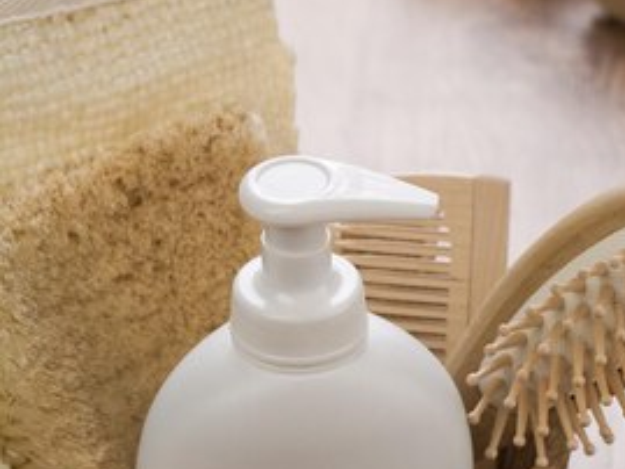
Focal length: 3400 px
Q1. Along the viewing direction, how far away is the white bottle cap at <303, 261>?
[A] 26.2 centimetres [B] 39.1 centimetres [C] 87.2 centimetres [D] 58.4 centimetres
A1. [C]

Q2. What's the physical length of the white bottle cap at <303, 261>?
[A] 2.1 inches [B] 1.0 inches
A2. [A]

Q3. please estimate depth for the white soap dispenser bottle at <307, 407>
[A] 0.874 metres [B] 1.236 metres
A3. [A]

